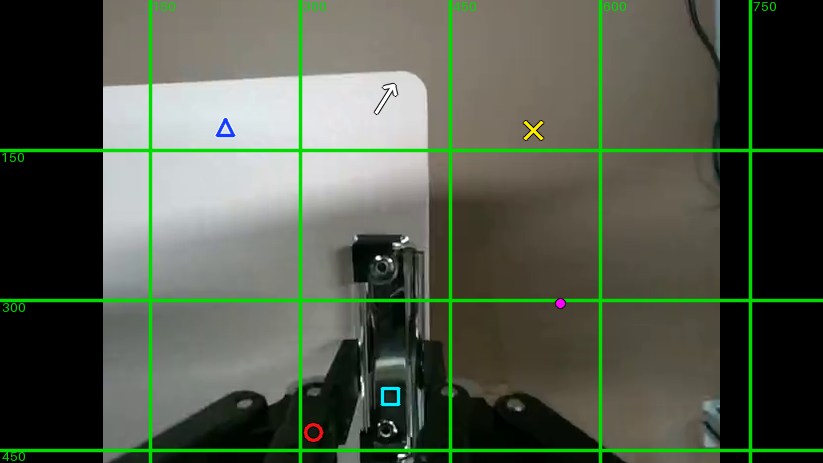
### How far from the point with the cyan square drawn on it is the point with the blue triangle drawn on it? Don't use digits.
sixteen centimetres

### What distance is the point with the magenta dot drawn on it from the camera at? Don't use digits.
fifty-one centimetres

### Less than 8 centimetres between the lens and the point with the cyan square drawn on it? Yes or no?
no

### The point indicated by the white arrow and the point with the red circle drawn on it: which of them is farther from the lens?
the point indicated by the white arrow

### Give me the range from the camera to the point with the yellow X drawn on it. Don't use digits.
forty-seven centimetres

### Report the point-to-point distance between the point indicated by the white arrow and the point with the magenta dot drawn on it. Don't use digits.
forty-one centimetres

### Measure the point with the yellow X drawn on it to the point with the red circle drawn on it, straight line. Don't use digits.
forty-five centimetres

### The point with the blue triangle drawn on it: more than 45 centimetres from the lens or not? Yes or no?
no

